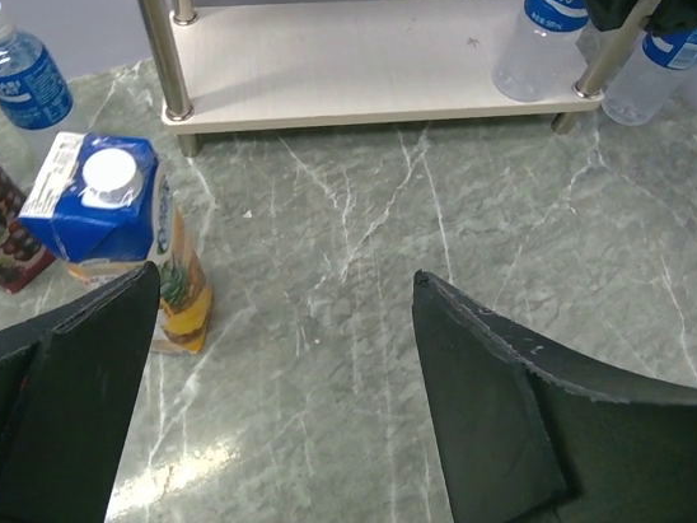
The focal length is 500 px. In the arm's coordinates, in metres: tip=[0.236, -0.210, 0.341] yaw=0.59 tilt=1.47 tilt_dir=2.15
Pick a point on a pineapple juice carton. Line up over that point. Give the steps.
Pineapple juice carton: pixel (98, 205)
Where the gripper would land: (276, 455)
Error right in the image ≈ -0.106 m
Error up in the image ≈ 0.094 m
Image right, in the arm's axes = (cos(yaw), sin(yaw)) = (cos(0.59), sin(0.59)) = (0.831, 0.556)
Image up, in the arm's axes = (-sin(yaw), cos(yaw)) = (-0.556, 0.831)
Move = error right × image right + error up × image up = -0.106 × (0.831, 0.556) + 0.094 × (-0.556, 0.831) = (-0.140, 0.019) m
Goal = tip + move = (0.236, -0.210) + (-0.140, 0.019) = (0.096, -0.191) m
Distance to move = √((-0.140)² + 0.019²) = 0.141 m
Lined up before the move (within 0.02 m)? 0.141 ≥ 0.02, so no
